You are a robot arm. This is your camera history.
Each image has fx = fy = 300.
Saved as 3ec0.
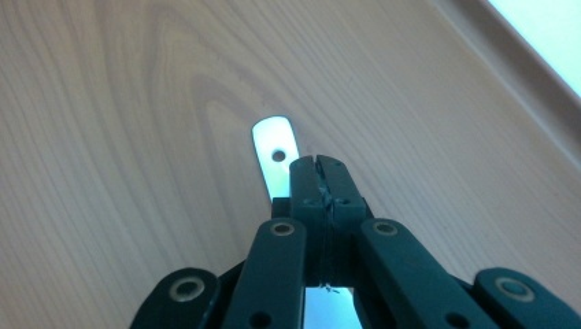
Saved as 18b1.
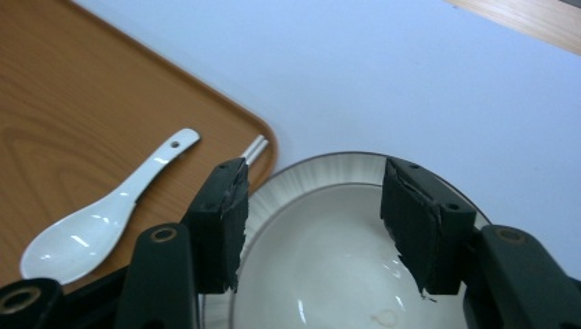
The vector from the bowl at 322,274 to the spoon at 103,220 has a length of 150 mm.
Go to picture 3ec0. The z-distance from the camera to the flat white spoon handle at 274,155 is 132 mm.
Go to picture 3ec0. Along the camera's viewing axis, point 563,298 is 113 mm out.
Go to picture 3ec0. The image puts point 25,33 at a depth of 156 mm.
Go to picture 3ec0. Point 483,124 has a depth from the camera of 128 mm.
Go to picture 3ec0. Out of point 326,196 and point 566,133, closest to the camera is point 326,196.
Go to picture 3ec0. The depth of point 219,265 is 124 mm.
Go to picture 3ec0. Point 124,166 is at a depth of 137 mm.
